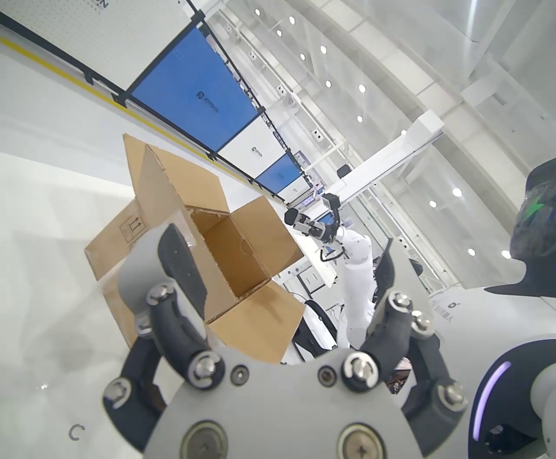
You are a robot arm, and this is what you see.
Distance between the surface at x=396, y=444 and the surface at x=219, y=148 please
Report lengths in cm. Straight line: 367 cm.
distance from camera to the surface at x=224, y=93 in cm? It's about 256 cm away.
How far into the scene is the surface at x=76, y=101, counting from the camera in cm? 148 cm.
From the camera, how far is the surface at x=396, y=444 in cm? 4 cm or so.
Identify whichever of the surface at x=394, y=103 and the surface at x=374, y=148 lies farther from the camera. The surface at x=374, y=148 is more distant.
